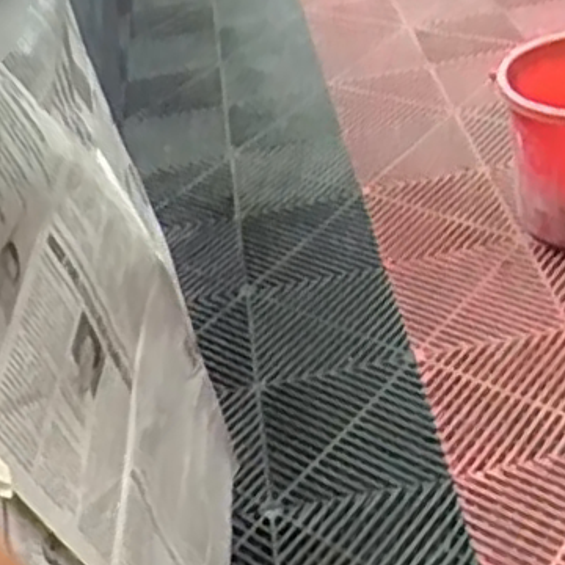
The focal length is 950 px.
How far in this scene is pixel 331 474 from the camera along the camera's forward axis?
104.8 centimetres

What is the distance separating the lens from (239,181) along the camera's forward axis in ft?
5.266

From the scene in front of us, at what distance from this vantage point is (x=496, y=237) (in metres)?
1.375

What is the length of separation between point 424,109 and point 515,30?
0.388m

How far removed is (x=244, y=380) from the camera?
47.35 inches

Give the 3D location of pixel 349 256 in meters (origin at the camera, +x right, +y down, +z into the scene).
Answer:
(0.097, -0.038, 1.377)

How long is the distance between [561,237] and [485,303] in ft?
0.535

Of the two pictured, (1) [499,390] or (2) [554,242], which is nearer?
(1) [499,390]

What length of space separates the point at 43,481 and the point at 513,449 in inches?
26.74

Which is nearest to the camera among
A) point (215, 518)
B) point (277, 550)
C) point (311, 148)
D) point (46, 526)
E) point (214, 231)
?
point (46, 526)

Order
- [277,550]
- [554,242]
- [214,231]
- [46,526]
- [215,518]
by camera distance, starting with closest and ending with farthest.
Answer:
[46,526]
[215,518]
[277,550]
[554,242]
[214,231]

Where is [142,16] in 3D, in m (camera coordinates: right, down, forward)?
(-0.365, -0.693, 2.484)

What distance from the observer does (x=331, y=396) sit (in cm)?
115.2

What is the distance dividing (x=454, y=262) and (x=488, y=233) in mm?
92

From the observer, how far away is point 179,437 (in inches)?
28.15

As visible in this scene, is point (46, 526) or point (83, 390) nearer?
point (46, 526)

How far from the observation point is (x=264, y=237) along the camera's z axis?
57.58 inches

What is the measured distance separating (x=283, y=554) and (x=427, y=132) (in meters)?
0.895

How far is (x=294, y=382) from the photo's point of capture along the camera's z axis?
118.8cm

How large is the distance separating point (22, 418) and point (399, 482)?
643mm

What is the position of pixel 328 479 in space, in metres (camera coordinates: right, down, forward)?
(0.051, 0.216, 1.043)

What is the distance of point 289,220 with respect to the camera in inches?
58.86

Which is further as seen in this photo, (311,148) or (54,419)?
(311,148)
